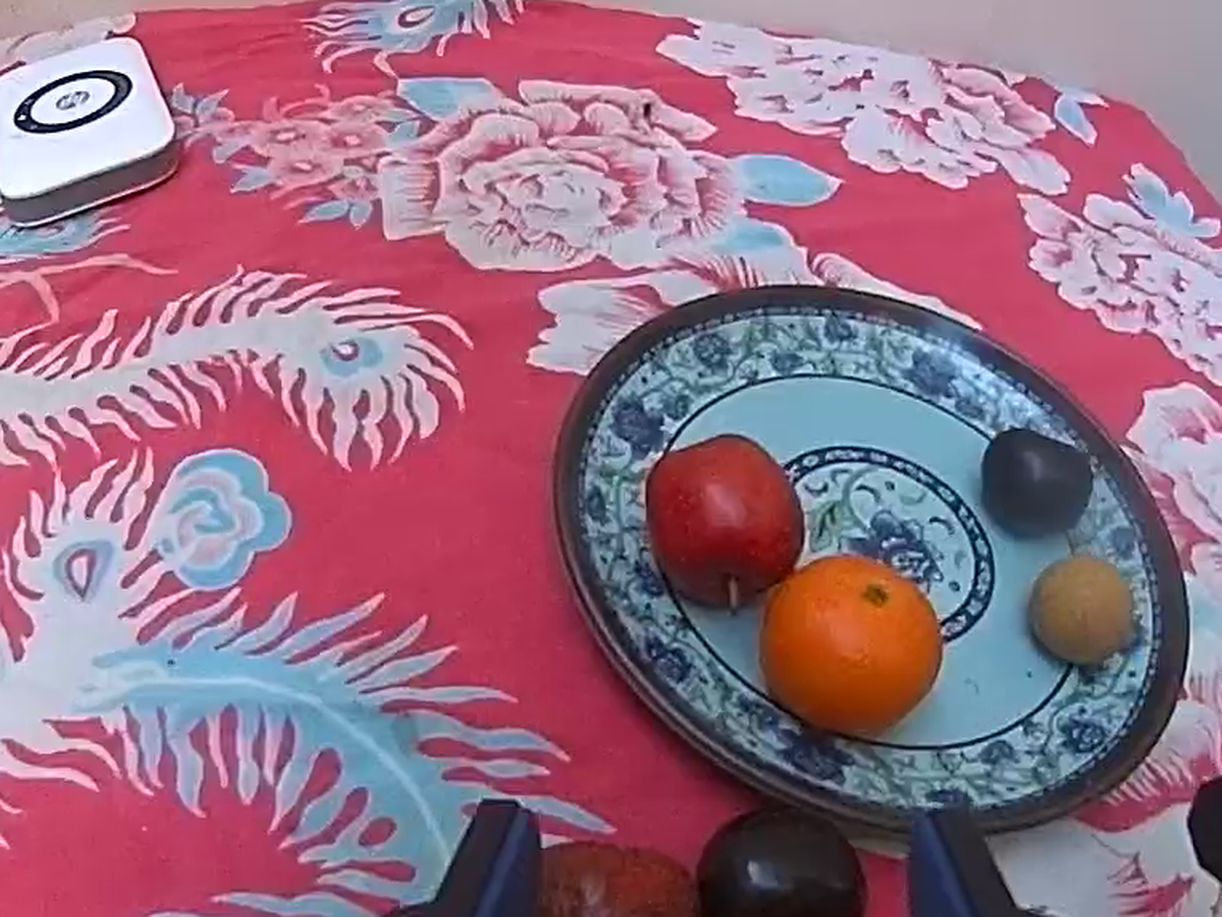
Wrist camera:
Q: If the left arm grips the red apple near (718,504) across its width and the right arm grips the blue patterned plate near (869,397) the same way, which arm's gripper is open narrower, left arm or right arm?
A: Left arm.
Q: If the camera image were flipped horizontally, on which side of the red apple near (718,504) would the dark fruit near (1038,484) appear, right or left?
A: Left.
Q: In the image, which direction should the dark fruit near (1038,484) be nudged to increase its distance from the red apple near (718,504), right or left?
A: Right.
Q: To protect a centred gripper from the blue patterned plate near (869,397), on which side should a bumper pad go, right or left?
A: Right.
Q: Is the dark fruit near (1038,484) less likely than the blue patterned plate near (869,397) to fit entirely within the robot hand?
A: No.
